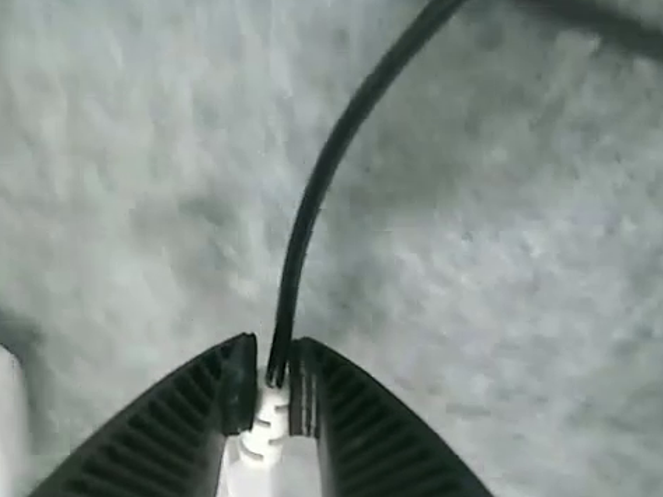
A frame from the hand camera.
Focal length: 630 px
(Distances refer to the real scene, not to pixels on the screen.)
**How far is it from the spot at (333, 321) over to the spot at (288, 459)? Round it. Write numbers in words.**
Five centimetres

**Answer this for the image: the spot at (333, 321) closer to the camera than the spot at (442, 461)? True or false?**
False

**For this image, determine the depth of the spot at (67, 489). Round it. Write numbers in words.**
Eight centimetres

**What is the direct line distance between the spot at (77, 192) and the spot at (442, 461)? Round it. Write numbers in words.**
Ten centimetres

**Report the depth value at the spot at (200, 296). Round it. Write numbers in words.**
Sixteen centimetres

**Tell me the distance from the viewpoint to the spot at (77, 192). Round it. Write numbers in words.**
Fourteen centimetres

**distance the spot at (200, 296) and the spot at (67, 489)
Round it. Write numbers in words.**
Eight centimetres

